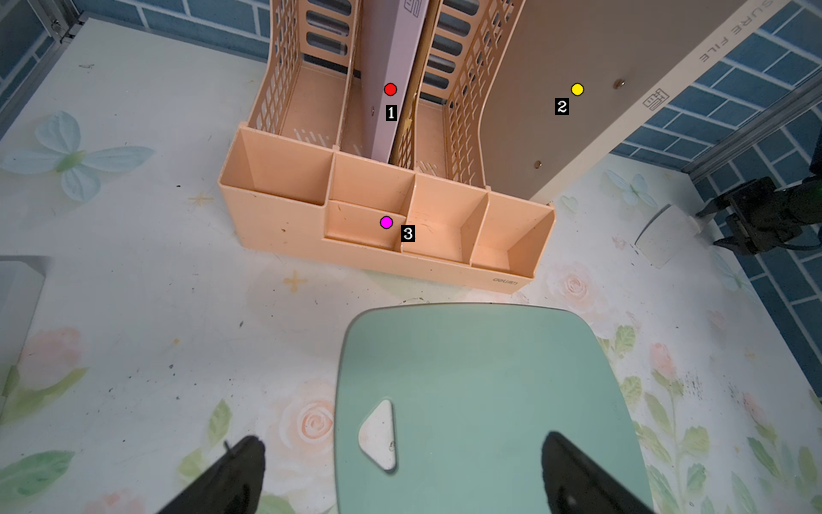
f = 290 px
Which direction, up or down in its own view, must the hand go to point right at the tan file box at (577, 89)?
up
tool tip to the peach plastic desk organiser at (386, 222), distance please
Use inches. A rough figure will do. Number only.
9
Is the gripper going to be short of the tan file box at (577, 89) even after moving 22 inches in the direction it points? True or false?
false
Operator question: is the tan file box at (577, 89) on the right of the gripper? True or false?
true
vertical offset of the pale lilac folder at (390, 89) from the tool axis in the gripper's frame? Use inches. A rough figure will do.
4 up
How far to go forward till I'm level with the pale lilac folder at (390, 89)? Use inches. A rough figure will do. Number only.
8
